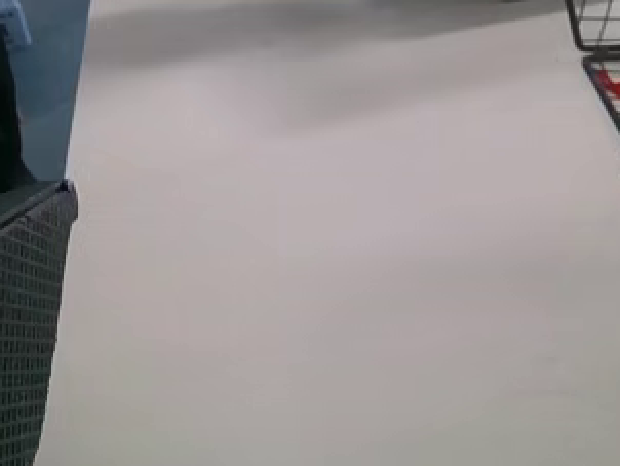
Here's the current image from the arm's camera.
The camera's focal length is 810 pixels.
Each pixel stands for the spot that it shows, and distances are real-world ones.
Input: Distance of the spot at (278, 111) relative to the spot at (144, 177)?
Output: around 75 mm
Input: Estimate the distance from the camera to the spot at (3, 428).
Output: around 76 mm
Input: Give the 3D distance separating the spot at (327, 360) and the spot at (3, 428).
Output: around 207 mm
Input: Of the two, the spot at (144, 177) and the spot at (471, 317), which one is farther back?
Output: the spot at (144, 177)
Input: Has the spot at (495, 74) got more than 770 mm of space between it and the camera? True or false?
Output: false
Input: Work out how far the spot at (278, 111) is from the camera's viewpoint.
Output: around 388 mm
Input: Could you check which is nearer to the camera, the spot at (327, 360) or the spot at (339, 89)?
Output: the spot at (327, 360)
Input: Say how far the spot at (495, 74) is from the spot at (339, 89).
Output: around 78 mm
